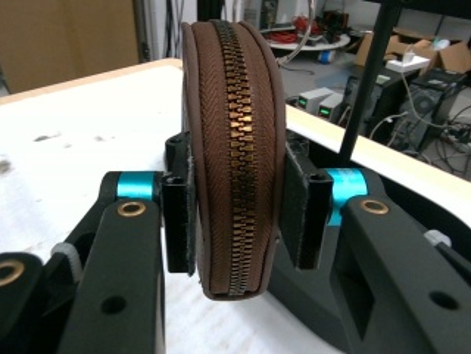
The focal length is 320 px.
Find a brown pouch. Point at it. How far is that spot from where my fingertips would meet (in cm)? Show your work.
Where the fingertips would meet: pixel (234, 195), depth ≈ 11.2 cm
Brown pouch: pixel (233, 105), depth ≈ 9.3 cm
Ahead = object depth − fingertip depth = 9.3 − 11.2 = -1.9 cm
Right of the fingertips ≈ -0.2 cm
Down from the fingertips ≈ -2.7 cm
Total distance = √(ahead² + right² + down²) = √((-1.9)² + (-0.2)² + (-2.7)²) = 3.3 cm
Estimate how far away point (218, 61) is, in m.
0.099
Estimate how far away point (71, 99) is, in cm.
49.2
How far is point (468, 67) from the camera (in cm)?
202.5
